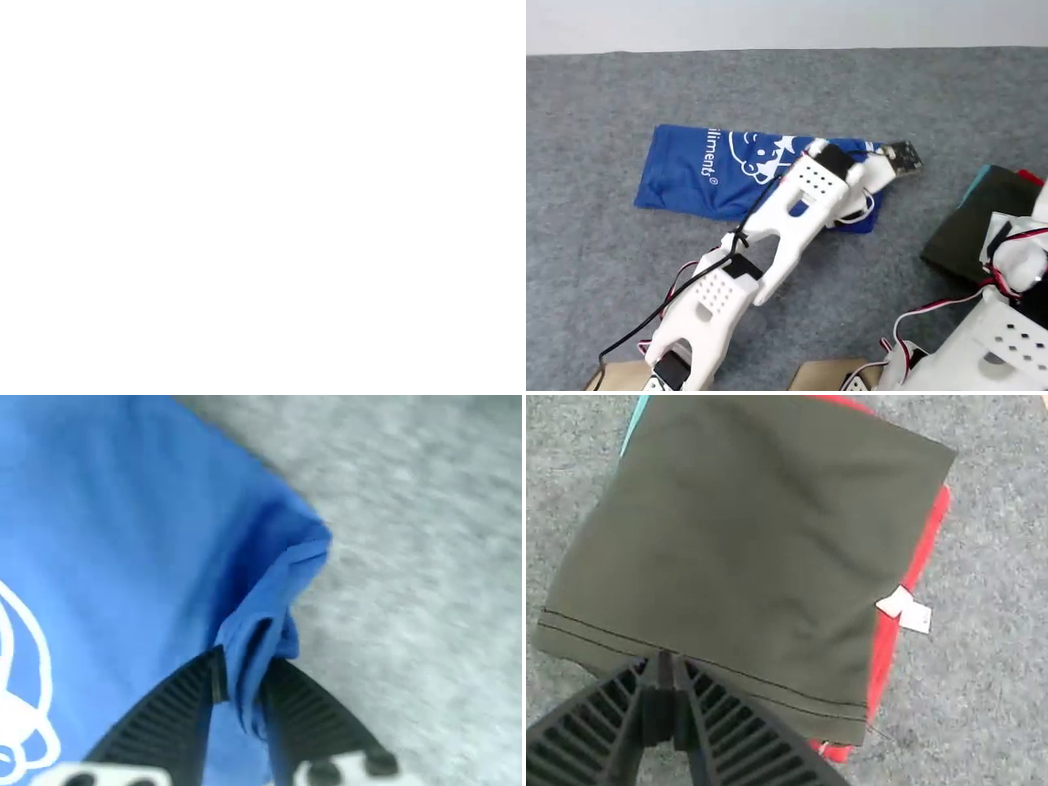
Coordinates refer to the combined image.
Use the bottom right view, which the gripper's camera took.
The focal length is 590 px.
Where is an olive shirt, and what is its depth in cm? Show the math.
Position in the image: (765, 534)
Edges: (601, 500), (886, 593)
Span in the image = √((886 - 601)² + (593 - 500)²) = 300 px
True span ≈ 14.5 cm
Distance from the camera = focal length × true span / span in the image = 590 × 14.5 / 300 = 28.5 cm
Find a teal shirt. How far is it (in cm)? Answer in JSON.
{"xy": [644, 403], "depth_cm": 31.9}
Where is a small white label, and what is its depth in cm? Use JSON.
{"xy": [901, 609], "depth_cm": 29.1}
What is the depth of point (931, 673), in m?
0.355
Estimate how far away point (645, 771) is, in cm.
30.3
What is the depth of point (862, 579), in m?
0.281
